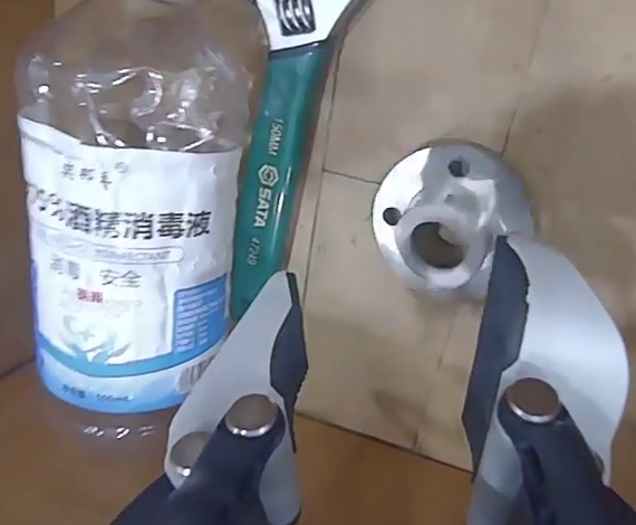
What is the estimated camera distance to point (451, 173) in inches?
7.04

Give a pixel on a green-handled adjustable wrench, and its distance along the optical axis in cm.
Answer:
(295, 85), 18.4 cm

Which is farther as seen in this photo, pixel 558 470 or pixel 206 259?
pixel 206 259

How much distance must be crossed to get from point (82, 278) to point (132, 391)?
4.3cm

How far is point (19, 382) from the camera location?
0.777ft

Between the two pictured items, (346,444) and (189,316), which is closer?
(189,316)

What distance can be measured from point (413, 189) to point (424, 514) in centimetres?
12.4

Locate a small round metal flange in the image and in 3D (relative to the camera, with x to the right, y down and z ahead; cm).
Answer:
(442,232), at (4.1, -1.0, 18.3)

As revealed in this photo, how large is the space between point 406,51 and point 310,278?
92mm

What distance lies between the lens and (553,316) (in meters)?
0.09

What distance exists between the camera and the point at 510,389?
3.22 inches

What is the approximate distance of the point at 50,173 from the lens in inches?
6.25

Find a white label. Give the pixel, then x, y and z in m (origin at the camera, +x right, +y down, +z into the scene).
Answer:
[129,184], at (-0.053, -0.021, 0.158)

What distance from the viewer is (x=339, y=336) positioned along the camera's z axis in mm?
219

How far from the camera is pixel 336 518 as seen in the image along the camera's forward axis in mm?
194

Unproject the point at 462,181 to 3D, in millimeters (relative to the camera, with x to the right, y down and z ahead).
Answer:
(46, -26, 174)

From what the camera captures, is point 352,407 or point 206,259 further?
point 352,407

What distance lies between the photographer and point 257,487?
7.9cm

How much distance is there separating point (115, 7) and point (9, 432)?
0.16m

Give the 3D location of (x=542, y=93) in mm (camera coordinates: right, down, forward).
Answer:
(69, -53, 162)
